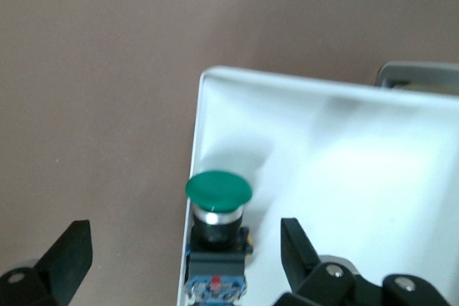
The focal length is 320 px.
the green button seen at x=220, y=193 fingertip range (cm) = 4
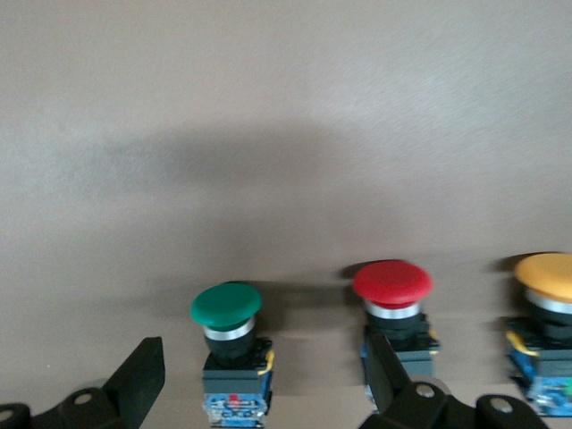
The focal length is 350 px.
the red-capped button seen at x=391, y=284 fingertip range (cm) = 7
